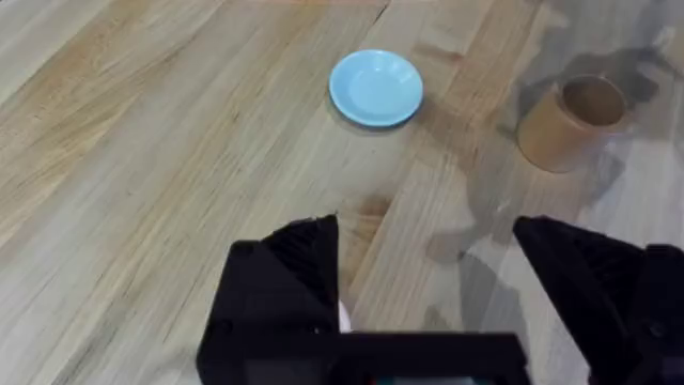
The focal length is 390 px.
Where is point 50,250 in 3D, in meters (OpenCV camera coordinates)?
(-0.203, 0.038, 0.274)

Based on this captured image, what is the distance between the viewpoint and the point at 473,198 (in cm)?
30.5

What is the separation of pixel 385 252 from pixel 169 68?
0.245 m

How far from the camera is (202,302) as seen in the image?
26.5 cm

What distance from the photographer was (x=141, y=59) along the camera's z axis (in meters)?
0.344

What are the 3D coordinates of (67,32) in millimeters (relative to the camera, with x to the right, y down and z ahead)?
(-246, -148, 352)

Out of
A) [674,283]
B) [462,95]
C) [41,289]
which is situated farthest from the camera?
[462,95]

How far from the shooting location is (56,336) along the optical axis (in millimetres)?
252

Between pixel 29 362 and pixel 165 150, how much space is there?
16.5 centimetres

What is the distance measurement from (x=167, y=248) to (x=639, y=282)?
10.53 inches

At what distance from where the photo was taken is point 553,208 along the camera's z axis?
0.304 metres

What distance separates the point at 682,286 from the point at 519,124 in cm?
24.6

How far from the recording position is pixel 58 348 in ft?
0.818

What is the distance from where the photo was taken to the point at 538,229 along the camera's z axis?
0.157 metres

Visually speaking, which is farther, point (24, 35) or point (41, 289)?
point (24, 35)

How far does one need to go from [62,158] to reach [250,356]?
29.1cm

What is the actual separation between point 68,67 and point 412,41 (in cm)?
30.6

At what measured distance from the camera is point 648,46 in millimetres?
377

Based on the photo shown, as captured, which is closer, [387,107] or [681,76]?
[387,107]

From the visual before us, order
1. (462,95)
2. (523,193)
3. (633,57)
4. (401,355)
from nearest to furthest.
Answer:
(401,355)
(523,193)
(462,95)
(633,57)

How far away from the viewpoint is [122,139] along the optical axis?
1.022 ft

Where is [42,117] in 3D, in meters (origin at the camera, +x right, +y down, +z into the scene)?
(-0.241, -0.064, 0.316)

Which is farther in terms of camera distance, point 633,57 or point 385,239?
point 633,57
